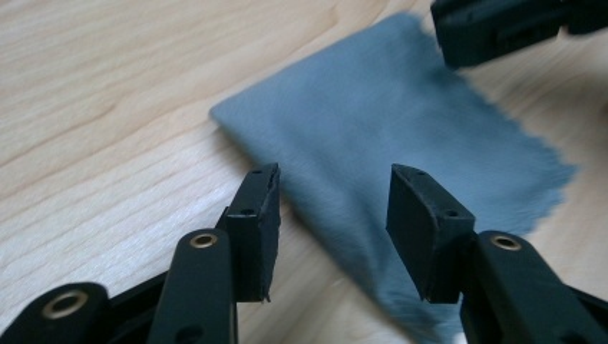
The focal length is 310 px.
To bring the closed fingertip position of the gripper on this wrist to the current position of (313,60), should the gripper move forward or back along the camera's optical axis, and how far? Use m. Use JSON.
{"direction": "forward", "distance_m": 0.023}

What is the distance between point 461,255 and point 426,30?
0.463 feet

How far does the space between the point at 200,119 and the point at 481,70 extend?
158 millimetres

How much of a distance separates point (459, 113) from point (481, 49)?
3.5 cm

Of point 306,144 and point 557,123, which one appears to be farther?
point 557,123

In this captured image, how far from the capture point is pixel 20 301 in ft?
0.306

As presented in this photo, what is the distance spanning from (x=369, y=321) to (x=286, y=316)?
0.092 ft

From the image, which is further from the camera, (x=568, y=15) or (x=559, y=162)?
(x=559, y=162)

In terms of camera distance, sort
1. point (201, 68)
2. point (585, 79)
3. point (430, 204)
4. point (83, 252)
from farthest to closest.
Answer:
point (585, 79) → point (201, 68) → point (83, 252) → point (430, 204)

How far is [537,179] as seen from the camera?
143mm

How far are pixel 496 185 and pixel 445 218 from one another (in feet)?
0.297

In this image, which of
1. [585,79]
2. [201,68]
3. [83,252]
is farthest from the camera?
[585,79]

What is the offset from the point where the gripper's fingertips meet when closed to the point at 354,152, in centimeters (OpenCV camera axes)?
(1.0, -1.4, 0.8)

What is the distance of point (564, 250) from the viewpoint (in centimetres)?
12.8

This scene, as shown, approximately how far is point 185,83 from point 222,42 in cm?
3.4

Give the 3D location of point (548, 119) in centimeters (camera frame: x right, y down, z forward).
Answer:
(13.3, -2.8, 16.6)

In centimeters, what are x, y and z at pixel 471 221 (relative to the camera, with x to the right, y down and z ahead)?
(3.7, 1.1, 6.8)

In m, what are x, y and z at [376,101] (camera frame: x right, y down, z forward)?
(0.033, -0.032, 0.141)

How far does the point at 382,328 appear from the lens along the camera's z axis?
0.327 feet

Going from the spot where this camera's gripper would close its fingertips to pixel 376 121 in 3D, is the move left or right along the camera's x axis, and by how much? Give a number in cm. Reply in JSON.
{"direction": "right", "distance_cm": 2.1}

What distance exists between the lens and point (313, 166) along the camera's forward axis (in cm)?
10.5

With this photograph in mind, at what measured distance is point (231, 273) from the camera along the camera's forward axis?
0.059 meters

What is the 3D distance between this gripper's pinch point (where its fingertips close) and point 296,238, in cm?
2.2

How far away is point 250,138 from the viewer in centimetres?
10.5

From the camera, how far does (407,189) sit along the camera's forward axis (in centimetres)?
8.2

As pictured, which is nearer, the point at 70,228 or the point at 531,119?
the point at 70,228

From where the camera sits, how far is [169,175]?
0.120 m
